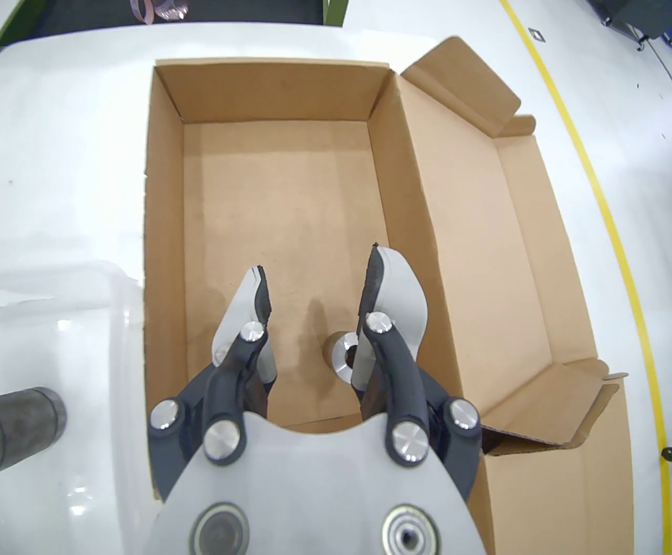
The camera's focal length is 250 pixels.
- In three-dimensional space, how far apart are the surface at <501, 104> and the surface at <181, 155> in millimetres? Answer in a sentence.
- The vector from the surface at <501, 104> to the surface at <181, 155> has a length of 365 mm.
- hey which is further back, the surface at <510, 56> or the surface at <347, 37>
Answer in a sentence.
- As for the surface at <510, 56> and the surface at <347, 37>, the farther away is the surface at <510, 56>.
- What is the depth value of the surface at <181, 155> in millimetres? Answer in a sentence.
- The z-distance from the camera to the surface at <181, 155> is 244 mm.
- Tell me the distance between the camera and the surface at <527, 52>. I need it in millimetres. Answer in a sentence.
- In this image, the depth of the surface at <527, 52> is roughly 1355 mm.
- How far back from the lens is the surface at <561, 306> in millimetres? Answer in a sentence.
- The camera is separated from the surface at <561, 306> by 292 mm.
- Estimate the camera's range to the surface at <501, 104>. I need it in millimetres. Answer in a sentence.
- From where the picture was taken, the surface at <501, 104> is about 282 mm away.
